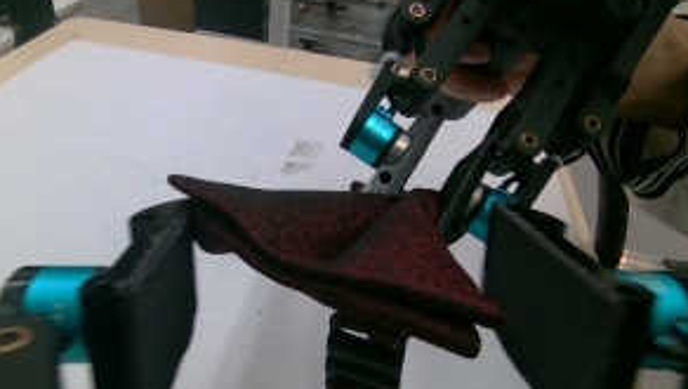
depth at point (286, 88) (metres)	0.507
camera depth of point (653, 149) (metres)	0.265
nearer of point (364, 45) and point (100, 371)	point (100, 371)
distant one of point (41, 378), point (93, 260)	point (93, 260)
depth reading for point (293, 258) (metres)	0.087
